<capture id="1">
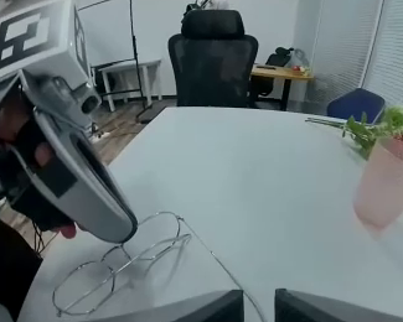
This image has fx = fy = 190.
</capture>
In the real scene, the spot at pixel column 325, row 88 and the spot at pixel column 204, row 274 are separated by 184.2 centimeters, point to point.
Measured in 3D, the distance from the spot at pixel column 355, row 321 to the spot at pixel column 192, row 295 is 12.6 centimeters.
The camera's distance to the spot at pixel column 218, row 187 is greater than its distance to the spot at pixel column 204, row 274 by 10.2 centimeters.
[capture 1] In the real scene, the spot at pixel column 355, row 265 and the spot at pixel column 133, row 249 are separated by 22.7 centimeters, point to point.
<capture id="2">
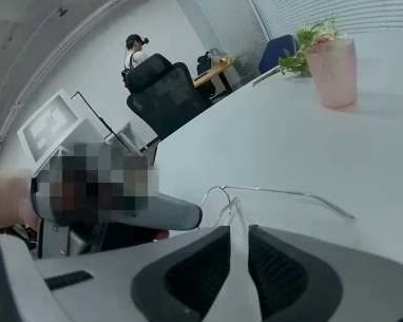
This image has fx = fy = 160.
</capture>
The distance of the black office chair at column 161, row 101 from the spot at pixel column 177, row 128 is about 22.6 centimeters.
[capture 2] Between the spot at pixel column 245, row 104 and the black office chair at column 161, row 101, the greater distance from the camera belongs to the black office chair at column 161, row 101.
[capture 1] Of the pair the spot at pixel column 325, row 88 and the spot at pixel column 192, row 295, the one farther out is the spot at pixel column 325, row 88.
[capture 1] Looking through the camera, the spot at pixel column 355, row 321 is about 3.9 centimeters away.
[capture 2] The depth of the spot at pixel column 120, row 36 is 242.8 centimeters.
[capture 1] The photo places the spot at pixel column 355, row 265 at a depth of 12.3 centimeters.
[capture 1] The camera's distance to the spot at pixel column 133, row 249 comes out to 18.1 centimeters.
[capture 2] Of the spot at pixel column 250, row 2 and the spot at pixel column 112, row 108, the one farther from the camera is the spot at pixel column 112, row 108.
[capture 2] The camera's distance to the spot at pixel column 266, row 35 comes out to 95.8 centimeters.
